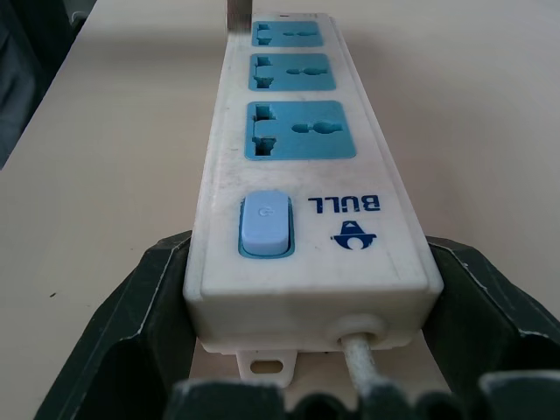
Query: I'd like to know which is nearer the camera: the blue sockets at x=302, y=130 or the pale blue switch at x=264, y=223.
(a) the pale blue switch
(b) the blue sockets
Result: (a)
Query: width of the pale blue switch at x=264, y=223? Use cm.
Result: 1.1 cm
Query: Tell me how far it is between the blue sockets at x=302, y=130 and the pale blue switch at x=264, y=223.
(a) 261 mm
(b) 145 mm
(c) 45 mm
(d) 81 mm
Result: (c)
